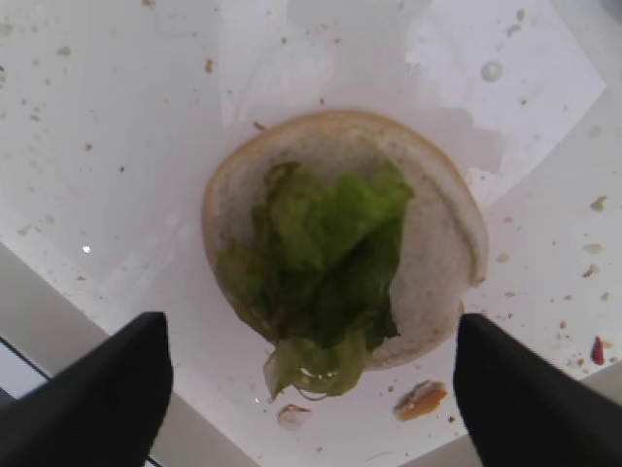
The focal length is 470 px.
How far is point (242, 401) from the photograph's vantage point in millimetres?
203

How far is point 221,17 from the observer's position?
14.1 cm

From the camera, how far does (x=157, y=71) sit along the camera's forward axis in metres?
0.149

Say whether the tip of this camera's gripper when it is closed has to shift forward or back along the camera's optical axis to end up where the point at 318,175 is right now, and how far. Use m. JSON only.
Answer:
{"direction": "forward", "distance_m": 0.025}

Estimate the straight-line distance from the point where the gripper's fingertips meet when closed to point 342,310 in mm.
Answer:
15

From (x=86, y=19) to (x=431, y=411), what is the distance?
0.187 metres

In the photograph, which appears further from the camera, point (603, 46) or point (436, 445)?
point (436, 445)

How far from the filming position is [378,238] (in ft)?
0.409

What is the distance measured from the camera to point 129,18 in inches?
5.65

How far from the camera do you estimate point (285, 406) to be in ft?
0.660

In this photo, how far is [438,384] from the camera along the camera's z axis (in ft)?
0.617

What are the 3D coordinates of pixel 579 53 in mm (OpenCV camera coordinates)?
(75, -47, 136)

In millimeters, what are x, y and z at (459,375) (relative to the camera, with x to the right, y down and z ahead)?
(36, 38, 117)

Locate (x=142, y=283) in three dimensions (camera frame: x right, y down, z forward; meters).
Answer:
(-0.066, 0.025, 0.183)

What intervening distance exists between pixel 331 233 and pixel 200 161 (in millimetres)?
60

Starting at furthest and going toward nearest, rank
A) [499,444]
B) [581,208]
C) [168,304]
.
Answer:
[168,304], [581,208], [499,444]

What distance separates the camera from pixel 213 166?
16.0 centimetres

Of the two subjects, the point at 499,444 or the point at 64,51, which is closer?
the point at 499,444

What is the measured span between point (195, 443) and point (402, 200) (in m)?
0.142

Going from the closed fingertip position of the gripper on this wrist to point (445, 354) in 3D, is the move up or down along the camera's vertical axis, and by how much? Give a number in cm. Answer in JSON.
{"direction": "down", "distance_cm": 1.9}

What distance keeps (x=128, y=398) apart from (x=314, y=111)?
9.5 cm

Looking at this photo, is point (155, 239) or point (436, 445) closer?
point (155, 239)

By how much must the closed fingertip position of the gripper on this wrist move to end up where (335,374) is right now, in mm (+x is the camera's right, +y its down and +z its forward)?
(7, 13, 21)

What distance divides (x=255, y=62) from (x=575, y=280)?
0.130 meters

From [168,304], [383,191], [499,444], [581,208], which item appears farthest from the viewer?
[168,304]

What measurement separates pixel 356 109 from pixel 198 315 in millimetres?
101

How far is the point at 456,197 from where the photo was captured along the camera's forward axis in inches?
5.70
